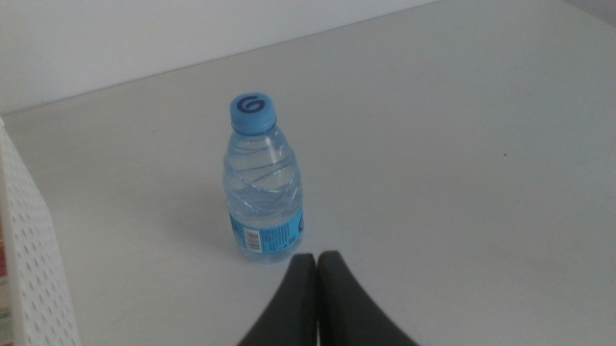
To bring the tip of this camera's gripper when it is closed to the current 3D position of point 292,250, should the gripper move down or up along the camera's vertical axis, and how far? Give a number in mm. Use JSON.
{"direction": "down", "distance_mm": 41}

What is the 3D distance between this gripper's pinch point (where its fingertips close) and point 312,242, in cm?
29.4

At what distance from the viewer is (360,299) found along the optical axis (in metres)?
0.089

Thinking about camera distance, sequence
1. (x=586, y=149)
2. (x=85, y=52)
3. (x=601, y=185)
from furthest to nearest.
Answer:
1. (x=85, y=52)
2. (x=586, y=149)
3. (x=601, y=185)

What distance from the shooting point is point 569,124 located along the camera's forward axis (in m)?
0.521

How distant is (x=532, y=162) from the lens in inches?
18.79

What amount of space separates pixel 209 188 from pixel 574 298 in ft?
1.155

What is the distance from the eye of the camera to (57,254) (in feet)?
1.279

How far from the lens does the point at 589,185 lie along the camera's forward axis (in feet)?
1.485

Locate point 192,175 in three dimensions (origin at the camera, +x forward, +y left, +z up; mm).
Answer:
(472, 129, -1)

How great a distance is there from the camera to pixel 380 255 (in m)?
0.400

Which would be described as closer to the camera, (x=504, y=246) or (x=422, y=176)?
(x=504, y=246)

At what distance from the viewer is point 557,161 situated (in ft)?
1.568

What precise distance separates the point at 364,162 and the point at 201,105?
22.5cm

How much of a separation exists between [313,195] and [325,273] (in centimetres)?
34.9

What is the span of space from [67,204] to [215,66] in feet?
0.895

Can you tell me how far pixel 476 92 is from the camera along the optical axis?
0.564 metres

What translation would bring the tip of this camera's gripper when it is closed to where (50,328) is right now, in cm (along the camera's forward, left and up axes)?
(16.9, 17.6, -7.3)

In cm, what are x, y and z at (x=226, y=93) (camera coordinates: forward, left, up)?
(57.1, 11.2, 10.6)

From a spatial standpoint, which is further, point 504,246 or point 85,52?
point 85,52

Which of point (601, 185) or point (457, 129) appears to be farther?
point (457, 129)

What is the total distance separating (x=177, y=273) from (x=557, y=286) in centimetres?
33.0

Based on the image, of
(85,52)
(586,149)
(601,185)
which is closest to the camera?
(601,185)

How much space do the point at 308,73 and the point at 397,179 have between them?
0.222m

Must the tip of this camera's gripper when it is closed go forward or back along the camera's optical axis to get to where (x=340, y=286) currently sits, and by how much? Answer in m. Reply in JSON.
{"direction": "back", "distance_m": 0.025}

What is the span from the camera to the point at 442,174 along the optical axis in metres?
0.467

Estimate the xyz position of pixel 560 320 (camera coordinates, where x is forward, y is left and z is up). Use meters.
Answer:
(0.353, -0.201, -0.118)
